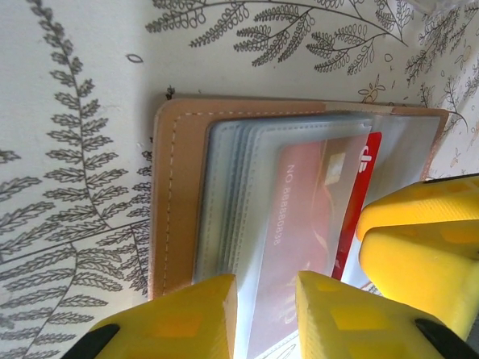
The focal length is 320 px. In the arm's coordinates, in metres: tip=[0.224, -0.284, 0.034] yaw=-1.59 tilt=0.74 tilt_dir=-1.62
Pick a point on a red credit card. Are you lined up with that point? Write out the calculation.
Red credit card: at (361, 189)
Where the gripper would land if it went straight down: (250, 274)
Offset right in the picture ≈ 0.057 m
Offset up in the picture ≈ 0.008 m
Picture right, in the arm's axes = (cos(yaw), sin(yaw)) = (cos(-1.59), sin(-1.59)) = (-0.019, -1.000)
Picture up, in the arm's axes = (-sin(yaw), cos(yaw)) = (1.000, -0.019)
Move = offset right * picture right + offset up * picture up = 0.057 * (-0.019, -1.000) + 0.008 * (1.000, -0.019) = (0.007, -0.057) m
New position = tip + move = (0.224, -0.284) + (0.007, -0.057) = (0.231, -0.341) m
Length of the move = sqrt(0.007^2 + (-0.057)^2) = 0.057 m
Lined up (within 0.02 m)? 0.057 >= 0.02, so no
